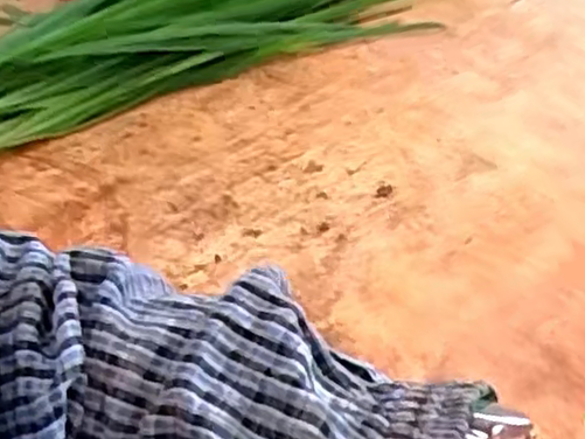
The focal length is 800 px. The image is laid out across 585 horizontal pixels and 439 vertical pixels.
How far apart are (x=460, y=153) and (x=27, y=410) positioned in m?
0.296

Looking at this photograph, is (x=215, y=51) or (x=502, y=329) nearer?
(x=502, y=329)

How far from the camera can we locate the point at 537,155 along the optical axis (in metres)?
0.443

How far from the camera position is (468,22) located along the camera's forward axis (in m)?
0.542

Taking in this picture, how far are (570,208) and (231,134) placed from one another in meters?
0.211

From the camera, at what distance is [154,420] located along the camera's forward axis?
0.224 meters

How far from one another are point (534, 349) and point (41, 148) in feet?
1.055

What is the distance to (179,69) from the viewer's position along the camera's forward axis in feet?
1.741

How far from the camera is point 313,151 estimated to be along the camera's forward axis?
47.7 centimetres

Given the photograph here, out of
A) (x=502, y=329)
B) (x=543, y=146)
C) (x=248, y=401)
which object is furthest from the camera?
(x=543, y=146)

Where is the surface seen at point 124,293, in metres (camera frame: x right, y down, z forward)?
(-0.053, 0.023, 0.257)

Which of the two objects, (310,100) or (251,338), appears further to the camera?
(310,100)

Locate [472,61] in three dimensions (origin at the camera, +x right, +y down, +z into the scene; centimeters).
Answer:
(11.8, -10.4, 51.1)

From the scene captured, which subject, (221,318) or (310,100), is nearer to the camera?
(221,318)

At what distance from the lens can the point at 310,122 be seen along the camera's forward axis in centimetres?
49.6

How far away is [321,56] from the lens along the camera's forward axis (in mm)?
536

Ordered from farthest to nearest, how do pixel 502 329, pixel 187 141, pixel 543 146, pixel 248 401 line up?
pixel 187 141 > pixel 543 146 > pixel 502 329 > pixel 248 401

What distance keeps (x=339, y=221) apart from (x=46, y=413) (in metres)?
0.231

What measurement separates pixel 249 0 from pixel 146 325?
0.353 metres

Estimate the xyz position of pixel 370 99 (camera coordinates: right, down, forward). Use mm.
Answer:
(50, -77, 502)

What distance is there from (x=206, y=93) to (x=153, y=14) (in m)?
0.064

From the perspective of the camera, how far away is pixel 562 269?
1.263 ft

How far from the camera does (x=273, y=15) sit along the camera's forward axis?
54.0 centimetres
